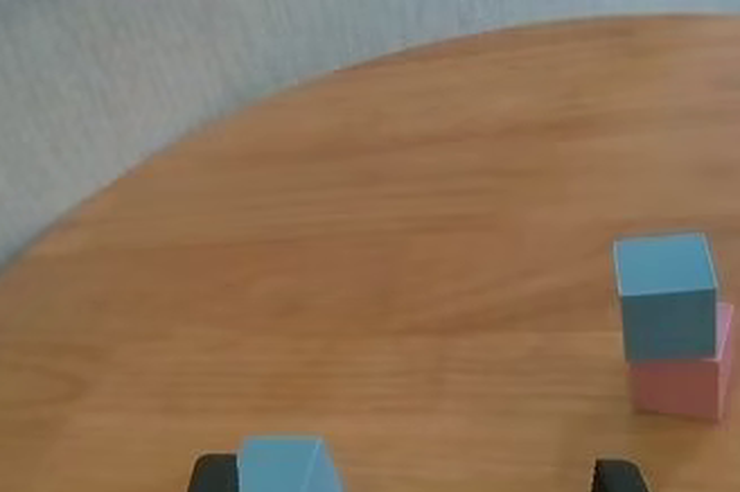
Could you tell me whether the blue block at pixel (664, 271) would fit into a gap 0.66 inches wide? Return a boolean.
False

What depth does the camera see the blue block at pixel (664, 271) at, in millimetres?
Maybe 289 millimetres.

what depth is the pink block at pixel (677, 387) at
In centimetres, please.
Close to 30.5 centimetres.

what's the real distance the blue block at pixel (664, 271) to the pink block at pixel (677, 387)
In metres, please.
Approximately 0.044 metres.

